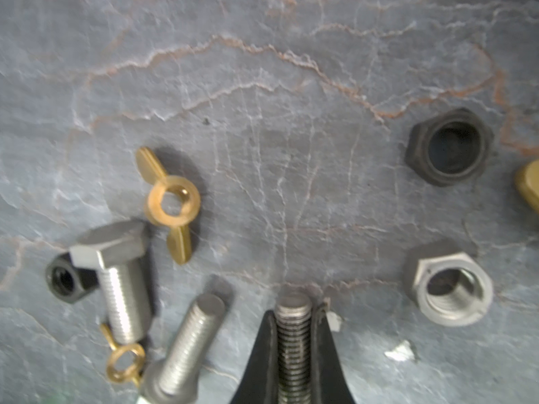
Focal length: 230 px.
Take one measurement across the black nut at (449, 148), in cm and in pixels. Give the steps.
Actual span ≈ 2.0 cm
Edge pixels: (436, 116), (462, 180)
Span in pixels = √((462 − 436)² + (180 − 116)²) = 69 px
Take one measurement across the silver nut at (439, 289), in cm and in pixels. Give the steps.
Actual span ≈ 2.3 cm
Edge pixels: (420, 309), (471, 258)
Span in pixels = √((471 − 420)² + (309 − 258)²) = 72 px
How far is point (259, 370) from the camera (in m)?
0.06
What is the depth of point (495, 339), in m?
0.09
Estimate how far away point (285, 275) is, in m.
0.10
